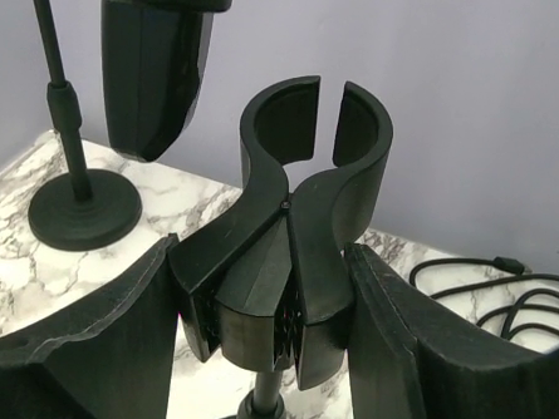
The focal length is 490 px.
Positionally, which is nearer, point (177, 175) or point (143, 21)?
point (143, 21)

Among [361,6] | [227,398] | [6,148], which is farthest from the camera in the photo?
[6,148]

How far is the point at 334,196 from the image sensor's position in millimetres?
142

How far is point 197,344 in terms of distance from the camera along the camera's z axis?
0.129 metres

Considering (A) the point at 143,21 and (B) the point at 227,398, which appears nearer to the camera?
(A) the point at 143,21

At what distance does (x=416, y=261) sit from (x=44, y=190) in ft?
1.298

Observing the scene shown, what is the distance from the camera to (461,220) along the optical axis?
1.775 feet

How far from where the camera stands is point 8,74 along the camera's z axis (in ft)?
1.747

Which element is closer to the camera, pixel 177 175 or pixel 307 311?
pixel 307 311

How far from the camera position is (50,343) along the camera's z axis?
0.248 ft

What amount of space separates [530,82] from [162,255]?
408 millimetres

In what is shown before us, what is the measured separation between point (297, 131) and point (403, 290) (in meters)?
0.101

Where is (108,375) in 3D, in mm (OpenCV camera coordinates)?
(-29, 28, 84)

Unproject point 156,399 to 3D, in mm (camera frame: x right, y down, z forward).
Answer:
(-28, 44, 115)

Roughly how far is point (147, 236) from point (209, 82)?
18.0 centimetres

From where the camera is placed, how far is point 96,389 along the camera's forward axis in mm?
79

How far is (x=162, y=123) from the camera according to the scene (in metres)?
0.109

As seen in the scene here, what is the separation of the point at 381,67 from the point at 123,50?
395 mm

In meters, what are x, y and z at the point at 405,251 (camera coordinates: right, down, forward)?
(0.135, 0.045, 0.526)

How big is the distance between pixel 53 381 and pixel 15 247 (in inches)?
18.48

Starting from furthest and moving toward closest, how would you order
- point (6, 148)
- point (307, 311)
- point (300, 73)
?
point (6, 148)
point (300, 73)
point (307, 311)

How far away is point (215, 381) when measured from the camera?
0.402m

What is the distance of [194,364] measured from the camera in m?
0.411
